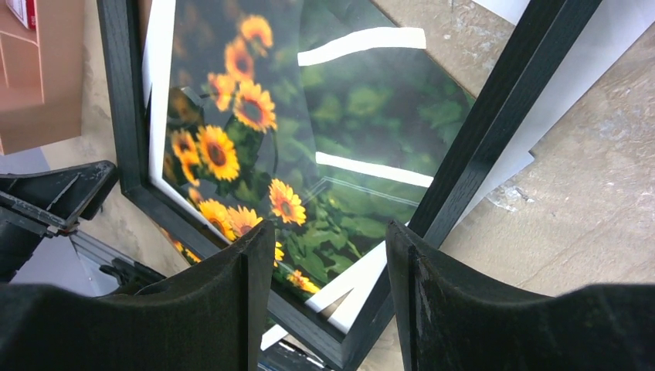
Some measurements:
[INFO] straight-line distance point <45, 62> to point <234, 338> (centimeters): 43.9
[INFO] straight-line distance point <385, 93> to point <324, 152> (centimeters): 6.6
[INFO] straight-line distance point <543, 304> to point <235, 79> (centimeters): 27.0
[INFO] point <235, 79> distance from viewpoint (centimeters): 26.9
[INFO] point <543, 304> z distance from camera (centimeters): 4.2
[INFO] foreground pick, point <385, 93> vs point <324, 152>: point <385, 93>
